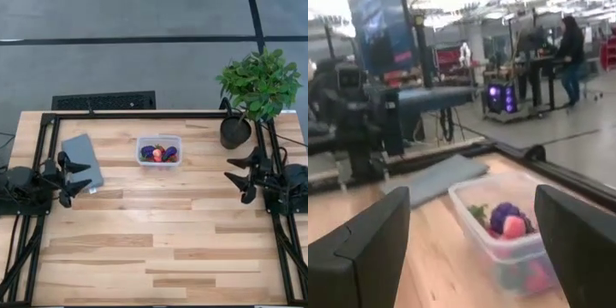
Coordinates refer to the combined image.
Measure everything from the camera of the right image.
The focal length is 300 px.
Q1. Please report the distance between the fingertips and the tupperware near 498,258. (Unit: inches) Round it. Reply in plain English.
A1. The tupperware near 498,258 sits 9 inches from the gripper's fingertips.

